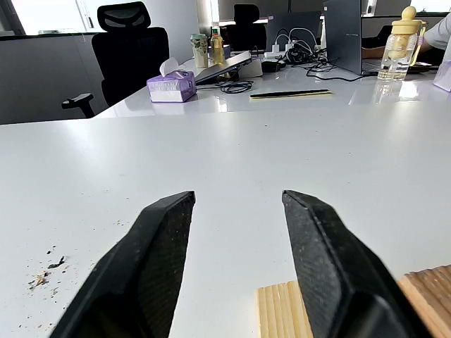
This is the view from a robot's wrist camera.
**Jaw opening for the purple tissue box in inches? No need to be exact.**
3 inches.

